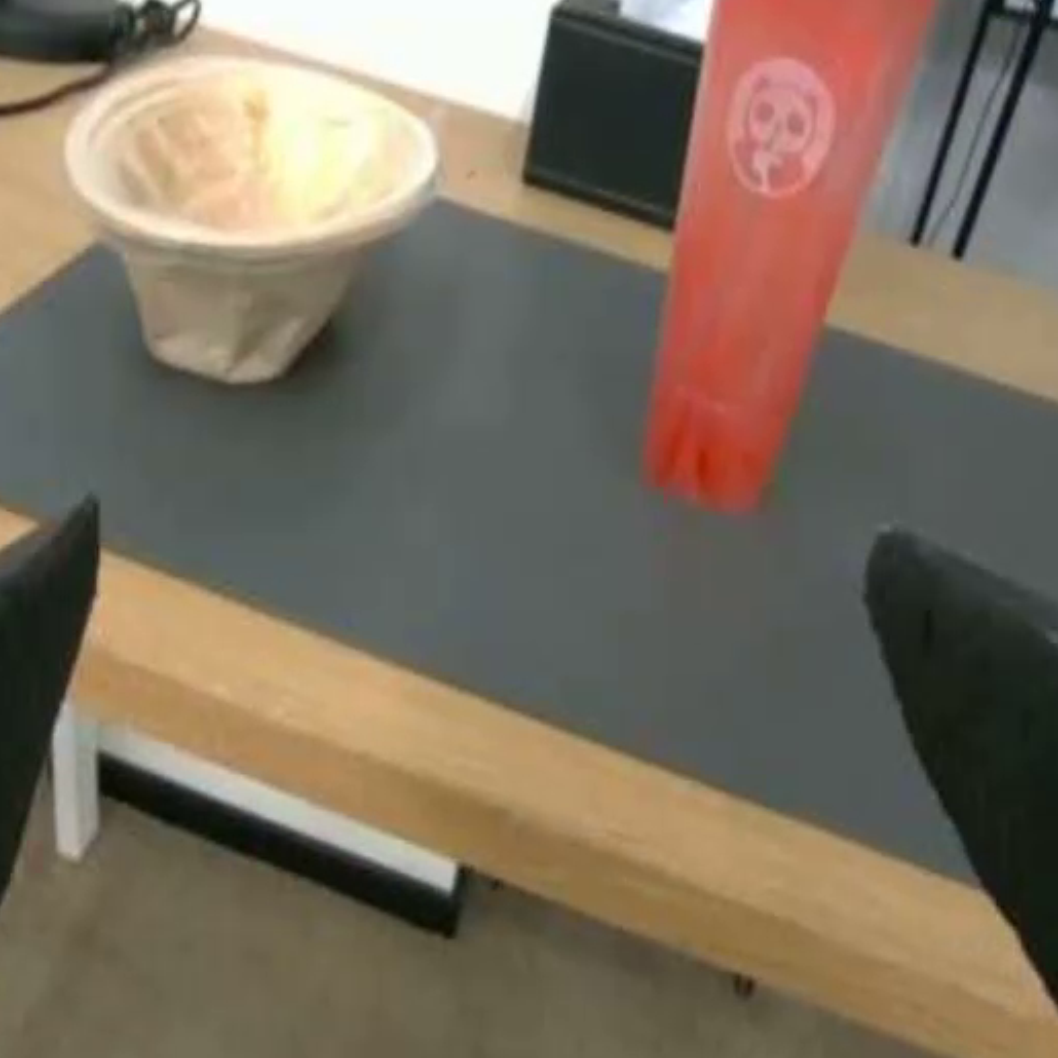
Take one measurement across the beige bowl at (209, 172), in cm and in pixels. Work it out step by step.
Actual span ≈ 14.2 cm
Endpoints: (108, 88), (346, 287)
Span in the image = √((346 - 108)² + (287 - 88)²) = 310 px
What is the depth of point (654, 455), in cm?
45.4
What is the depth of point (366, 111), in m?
0.521
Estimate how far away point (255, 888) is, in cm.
133.4
